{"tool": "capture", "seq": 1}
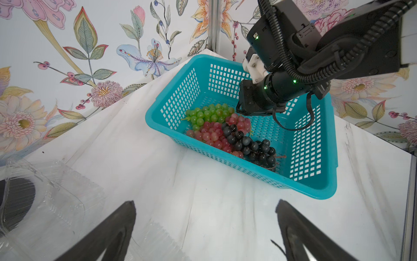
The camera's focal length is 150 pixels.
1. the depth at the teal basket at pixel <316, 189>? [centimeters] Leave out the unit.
23.3
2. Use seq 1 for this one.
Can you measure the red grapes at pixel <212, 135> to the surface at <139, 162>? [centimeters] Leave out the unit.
18.5
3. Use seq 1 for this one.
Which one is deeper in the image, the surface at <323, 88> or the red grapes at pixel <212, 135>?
red grapes at pixel <212, 135>
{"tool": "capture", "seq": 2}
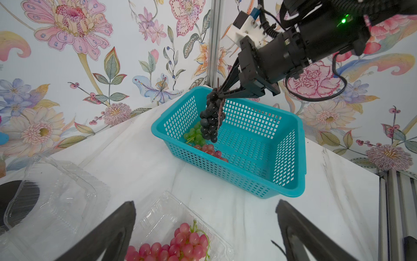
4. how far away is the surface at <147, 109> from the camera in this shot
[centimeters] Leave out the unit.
58.7
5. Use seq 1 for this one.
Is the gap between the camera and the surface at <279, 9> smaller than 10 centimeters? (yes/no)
no
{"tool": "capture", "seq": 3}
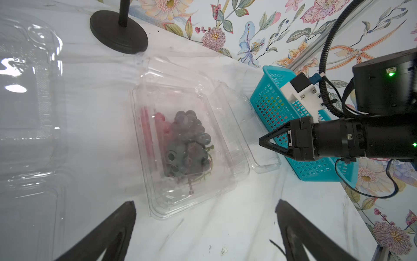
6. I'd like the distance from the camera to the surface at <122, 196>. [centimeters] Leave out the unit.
18.7
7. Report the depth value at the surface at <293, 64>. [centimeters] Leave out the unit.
73.5
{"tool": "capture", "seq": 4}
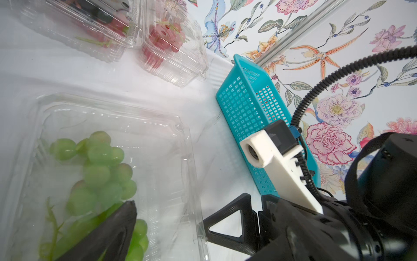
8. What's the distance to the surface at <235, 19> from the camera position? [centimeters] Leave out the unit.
46.8
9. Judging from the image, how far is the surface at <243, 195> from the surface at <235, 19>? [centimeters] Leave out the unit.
49.3
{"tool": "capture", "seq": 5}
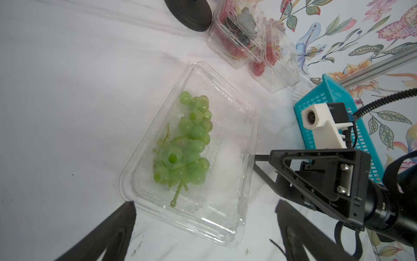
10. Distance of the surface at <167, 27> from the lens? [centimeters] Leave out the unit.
26.7
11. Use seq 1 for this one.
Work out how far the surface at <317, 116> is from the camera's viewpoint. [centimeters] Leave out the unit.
32.0
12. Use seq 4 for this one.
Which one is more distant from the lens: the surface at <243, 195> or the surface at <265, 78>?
surface at <265, 78>
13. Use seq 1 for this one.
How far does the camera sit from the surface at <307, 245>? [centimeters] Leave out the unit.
6.9
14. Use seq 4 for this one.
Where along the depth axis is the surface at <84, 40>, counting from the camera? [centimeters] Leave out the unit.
18.4
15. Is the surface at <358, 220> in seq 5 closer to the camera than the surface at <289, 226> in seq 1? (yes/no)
no
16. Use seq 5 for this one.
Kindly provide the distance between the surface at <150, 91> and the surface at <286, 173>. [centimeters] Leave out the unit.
19.8
